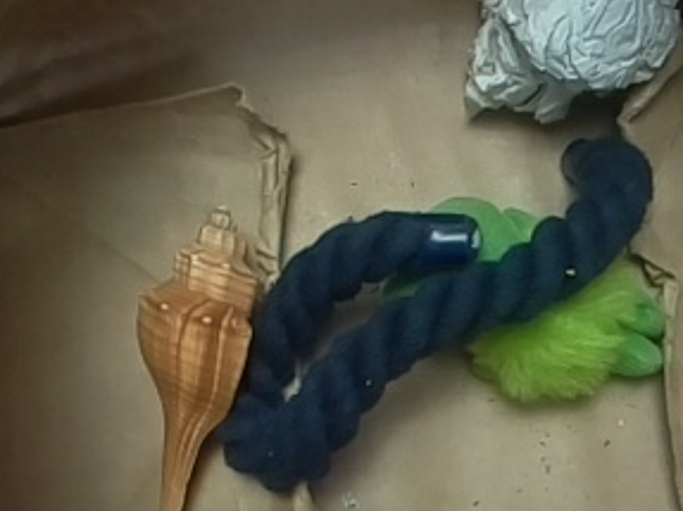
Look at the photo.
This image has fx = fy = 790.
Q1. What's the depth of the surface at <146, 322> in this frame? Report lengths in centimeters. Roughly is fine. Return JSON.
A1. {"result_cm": 21}

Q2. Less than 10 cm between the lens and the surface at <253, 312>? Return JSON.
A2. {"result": false}

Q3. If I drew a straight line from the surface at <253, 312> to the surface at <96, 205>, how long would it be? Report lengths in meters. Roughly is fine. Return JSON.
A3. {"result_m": 0.06}

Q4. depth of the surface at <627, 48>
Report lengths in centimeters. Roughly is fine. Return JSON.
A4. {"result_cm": 21}

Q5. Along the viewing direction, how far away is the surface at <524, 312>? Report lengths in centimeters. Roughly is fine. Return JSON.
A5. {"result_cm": 19}

